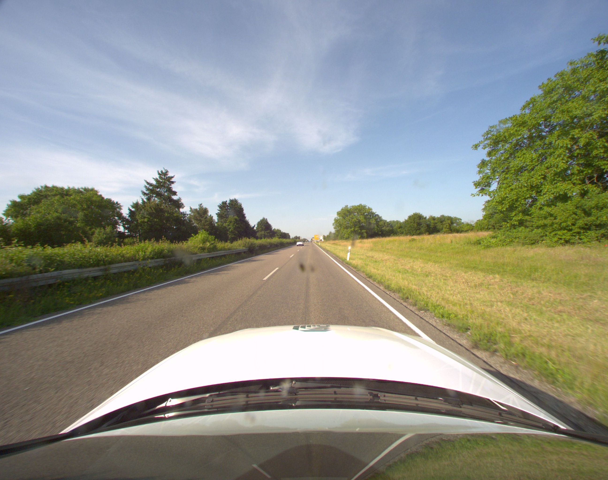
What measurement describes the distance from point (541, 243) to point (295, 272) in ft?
43.8

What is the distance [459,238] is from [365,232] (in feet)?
133

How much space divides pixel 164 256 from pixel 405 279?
10.2m

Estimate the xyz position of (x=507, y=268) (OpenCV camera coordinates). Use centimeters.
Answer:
(773, 114, 882)

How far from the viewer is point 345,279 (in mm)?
8713

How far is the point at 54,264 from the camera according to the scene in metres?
6.31

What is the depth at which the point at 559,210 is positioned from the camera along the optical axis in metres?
12.4

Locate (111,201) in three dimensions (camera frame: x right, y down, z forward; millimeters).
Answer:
(-34115, -6315, 39515)

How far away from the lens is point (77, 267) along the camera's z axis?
656cm

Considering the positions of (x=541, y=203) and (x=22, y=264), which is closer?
(x=22, y=264)

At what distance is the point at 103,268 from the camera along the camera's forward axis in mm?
7337

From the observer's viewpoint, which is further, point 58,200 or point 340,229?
point 340,229

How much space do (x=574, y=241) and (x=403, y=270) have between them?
934 cm

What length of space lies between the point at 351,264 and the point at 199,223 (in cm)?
5842

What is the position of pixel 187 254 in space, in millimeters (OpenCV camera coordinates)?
(-6644, 868, 12545)

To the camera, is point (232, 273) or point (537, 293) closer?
point (537, 293)

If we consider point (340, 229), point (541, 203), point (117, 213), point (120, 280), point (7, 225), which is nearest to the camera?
point (120, 280)

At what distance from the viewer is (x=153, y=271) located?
8.95 meters

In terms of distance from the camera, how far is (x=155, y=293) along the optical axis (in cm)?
686

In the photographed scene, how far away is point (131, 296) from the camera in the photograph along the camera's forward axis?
646 cm

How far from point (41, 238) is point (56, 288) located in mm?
24673

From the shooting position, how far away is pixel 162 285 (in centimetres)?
813

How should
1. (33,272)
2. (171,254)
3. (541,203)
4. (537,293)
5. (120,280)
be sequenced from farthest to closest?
(541,203)
(171,254)
(120,280)
(537,293)
(33,272)
